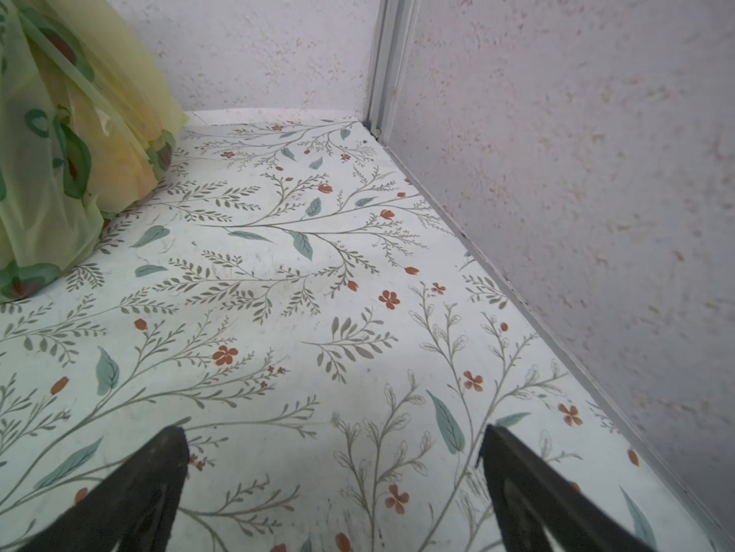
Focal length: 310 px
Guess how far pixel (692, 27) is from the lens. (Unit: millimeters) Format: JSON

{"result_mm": 203}

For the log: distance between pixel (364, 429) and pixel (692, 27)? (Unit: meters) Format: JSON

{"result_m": 0.296}

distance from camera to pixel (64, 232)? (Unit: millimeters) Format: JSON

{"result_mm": 192}

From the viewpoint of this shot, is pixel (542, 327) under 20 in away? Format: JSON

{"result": true}

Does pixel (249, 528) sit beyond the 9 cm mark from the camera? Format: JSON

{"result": true}

